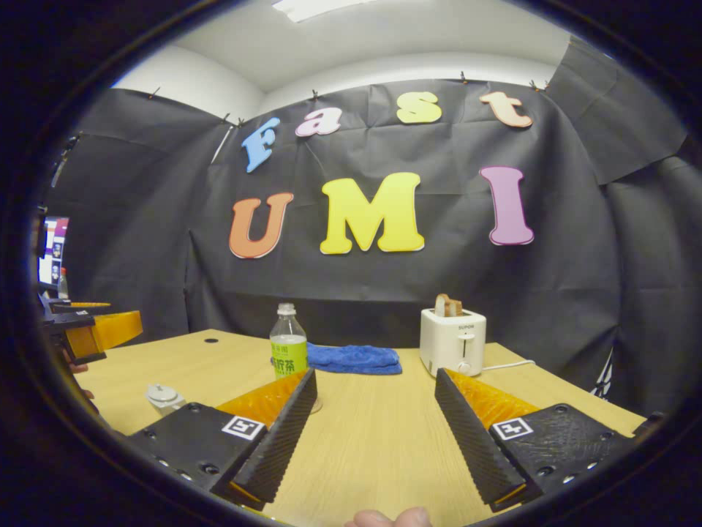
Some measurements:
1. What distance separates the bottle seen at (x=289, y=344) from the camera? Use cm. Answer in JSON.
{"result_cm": 34.5}
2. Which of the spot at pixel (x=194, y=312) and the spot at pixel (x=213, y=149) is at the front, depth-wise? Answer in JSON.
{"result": "spot at pixel (x=194, y=312)"}
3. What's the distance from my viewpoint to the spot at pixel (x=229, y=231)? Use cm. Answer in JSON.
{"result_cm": 96.4}
